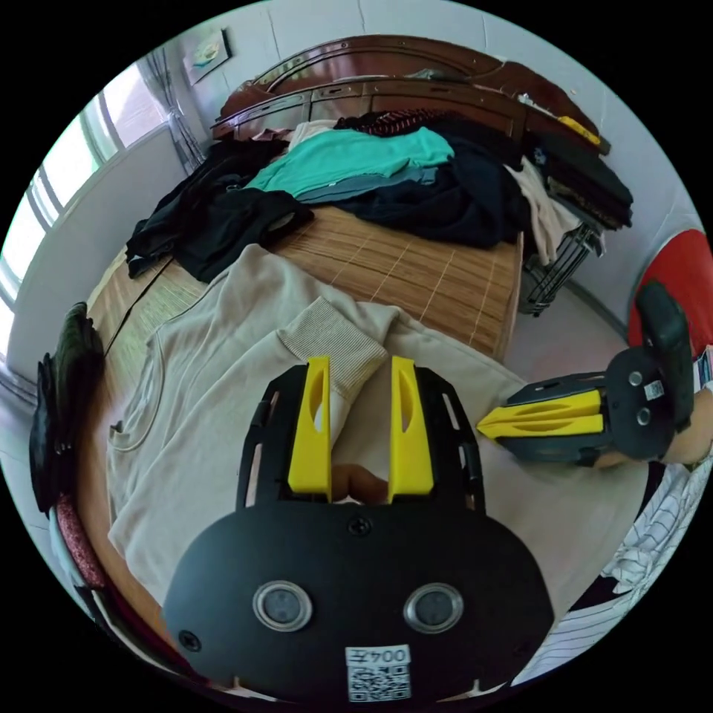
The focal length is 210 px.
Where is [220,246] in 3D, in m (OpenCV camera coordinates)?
(-0.665, -0.562, 0.779)

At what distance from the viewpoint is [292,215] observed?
2.587 feet

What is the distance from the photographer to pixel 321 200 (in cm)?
85.4

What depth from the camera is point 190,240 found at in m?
0.84

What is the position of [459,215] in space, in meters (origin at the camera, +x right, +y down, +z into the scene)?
(0.417, -0.618, 0.684)

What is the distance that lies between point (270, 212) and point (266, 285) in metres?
0.47

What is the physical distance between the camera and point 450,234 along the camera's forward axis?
696mm

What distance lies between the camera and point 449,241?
0.71m

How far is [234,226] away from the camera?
0.77 meters

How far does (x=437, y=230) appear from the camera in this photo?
706 millimetres

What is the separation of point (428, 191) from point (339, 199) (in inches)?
16.54

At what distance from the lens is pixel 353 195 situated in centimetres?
80.4

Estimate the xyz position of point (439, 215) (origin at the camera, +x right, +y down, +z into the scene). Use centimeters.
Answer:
(32.4, -60.4, 68.5)

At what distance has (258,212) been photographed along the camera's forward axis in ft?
2.54
